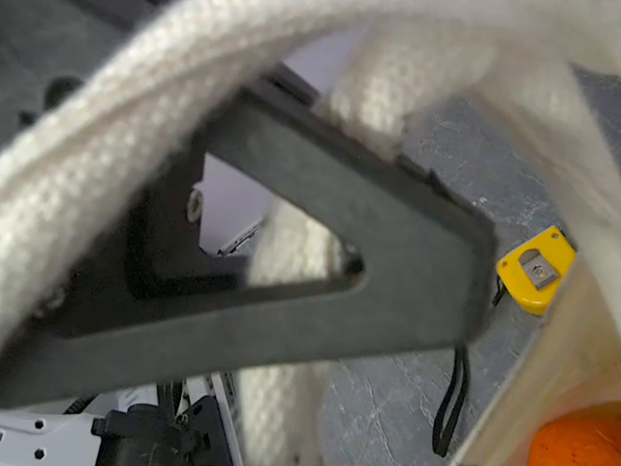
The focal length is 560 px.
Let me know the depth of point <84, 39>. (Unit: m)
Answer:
0.074
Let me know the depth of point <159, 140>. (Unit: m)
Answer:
0.067
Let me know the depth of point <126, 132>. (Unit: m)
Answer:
0.066
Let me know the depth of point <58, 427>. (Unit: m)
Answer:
0.386
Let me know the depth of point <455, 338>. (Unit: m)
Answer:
0.076
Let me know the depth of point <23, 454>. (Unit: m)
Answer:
0.369
